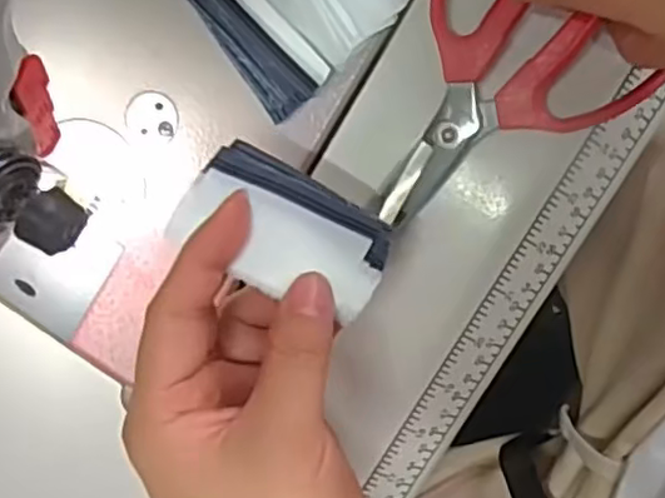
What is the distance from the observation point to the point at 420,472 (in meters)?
0.358

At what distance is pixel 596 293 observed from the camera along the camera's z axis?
489mm

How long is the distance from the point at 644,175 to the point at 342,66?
0.218 m

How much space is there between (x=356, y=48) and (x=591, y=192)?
120 millimetres

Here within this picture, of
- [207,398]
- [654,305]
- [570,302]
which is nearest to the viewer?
[207,398]

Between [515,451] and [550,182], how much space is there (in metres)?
0.267

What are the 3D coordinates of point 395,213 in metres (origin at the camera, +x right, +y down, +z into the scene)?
(0.028, -0.015, 0.321)

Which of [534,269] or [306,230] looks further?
[534,269]

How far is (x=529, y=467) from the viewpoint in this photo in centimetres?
49.8

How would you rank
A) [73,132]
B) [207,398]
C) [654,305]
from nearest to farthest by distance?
[207,398], [73,132], [654,305]

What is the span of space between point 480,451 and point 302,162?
341 mm

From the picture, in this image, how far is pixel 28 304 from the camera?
15.08 inches

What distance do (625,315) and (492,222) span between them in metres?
0.208

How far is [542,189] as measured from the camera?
31.3 centimetres

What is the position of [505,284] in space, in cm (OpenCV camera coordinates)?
(7.7, 1.6, 32.6)

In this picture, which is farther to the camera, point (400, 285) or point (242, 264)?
point (400, 285)

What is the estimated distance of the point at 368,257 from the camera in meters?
0.288

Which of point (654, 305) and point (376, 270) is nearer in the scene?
point (376, 270)

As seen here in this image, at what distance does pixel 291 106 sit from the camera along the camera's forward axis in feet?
1.094

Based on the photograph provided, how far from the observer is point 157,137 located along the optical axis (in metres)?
0.357

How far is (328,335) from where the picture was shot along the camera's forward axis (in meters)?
0.278

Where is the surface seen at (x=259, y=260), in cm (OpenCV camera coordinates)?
(-2.6, 0.4, 29.0)

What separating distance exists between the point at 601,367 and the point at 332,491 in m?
0.302
